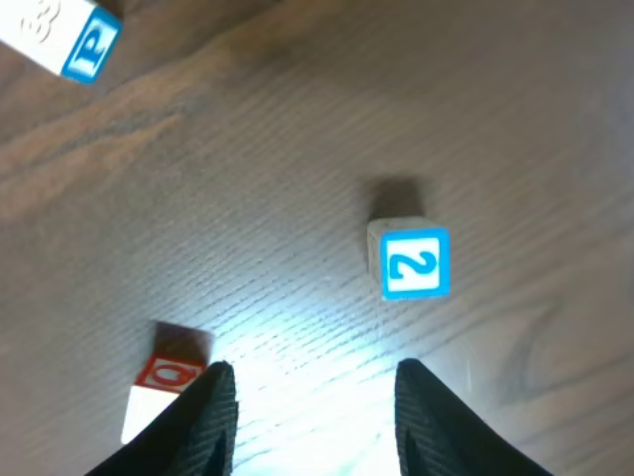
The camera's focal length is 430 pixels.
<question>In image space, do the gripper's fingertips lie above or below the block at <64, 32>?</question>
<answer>Below</answer>
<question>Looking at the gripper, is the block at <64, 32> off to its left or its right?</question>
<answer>Left</answer>
